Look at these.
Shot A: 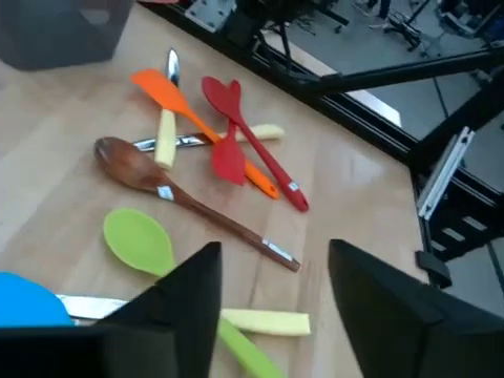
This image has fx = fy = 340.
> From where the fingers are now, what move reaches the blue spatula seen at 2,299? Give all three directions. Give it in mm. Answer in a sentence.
The end effector reaches the blue spatula seen at 2,299 with its fingertips after moving 161 mm to the left, 81 mm down and 79 mm forward.
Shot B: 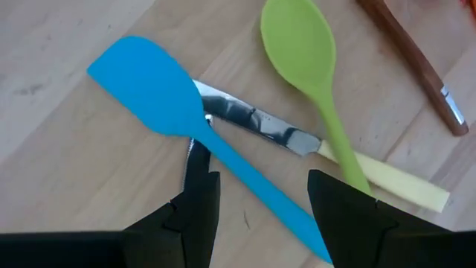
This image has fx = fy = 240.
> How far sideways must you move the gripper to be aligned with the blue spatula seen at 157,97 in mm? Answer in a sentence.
The lateral move that lines the hand up with the blue spatula seen at 157,97 is 57 mm to the left.
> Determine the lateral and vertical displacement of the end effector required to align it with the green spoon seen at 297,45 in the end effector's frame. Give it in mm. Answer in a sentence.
Pointing the fingers straight at the green spoon seen at 297,45 calls for a shift of 26 mm to the right and 58 mm up.
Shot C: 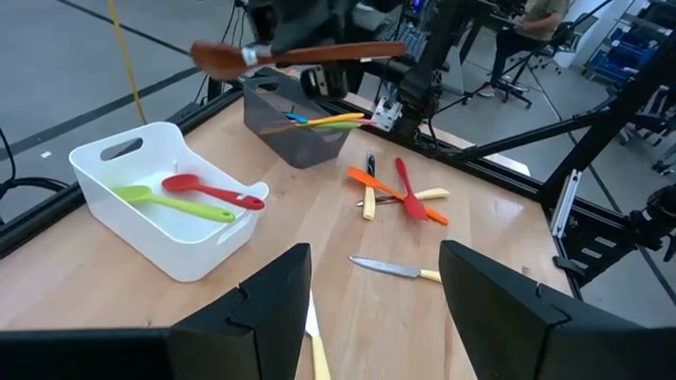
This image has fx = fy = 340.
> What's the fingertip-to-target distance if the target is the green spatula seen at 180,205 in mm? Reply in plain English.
Straight-line range from the fingertips to the green spatula seen at 180,205: 338 mm.
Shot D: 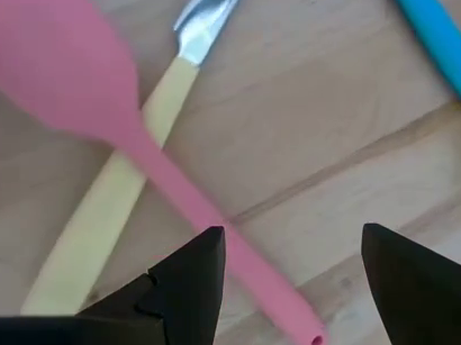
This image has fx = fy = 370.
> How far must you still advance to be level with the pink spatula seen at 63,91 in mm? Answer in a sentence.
The forward distance from the fingertips along the gripper's axis to the pink spatula seen at 63,91 is 27 mm.
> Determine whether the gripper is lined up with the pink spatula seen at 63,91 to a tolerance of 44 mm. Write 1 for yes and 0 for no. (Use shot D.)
0
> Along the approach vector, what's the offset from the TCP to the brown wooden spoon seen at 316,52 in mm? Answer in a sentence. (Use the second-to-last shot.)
Along the tool axis, the brown wooden spoon seen at 316,52 sits beyond the tool tip by 220 mm.
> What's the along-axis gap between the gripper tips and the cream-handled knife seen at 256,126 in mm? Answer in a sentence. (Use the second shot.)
The remaining forward travel before the fingers are even with the cream-handled knife seen at 256,126 is 51 mm.
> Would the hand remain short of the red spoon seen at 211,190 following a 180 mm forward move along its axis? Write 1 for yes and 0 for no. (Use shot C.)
1
